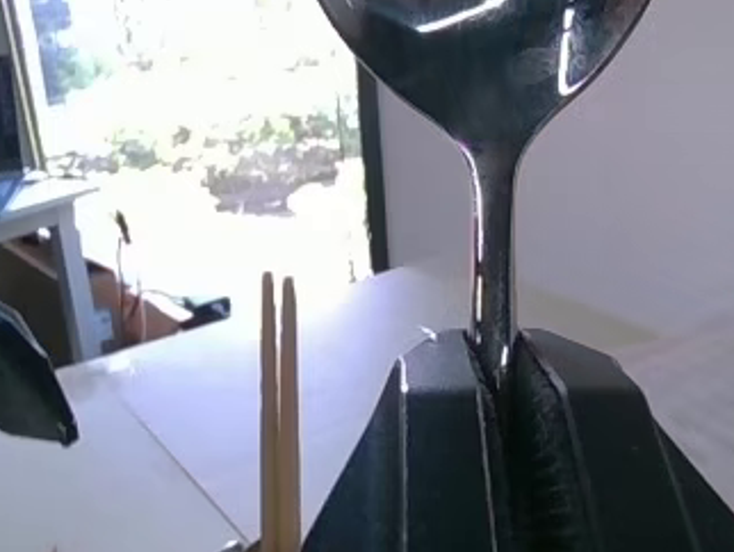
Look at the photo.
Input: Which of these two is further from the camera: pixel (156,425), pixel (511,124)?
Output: Pixel (156,425)
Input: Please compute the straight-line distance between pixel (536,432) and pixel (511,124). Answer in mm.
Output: 46 mm
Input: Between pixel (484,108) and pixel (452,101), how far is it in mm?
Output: 4 mm
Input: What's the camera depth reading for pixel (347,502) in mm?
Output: 70 mm
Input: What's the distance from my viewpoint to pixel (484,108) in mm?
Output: 112 mm
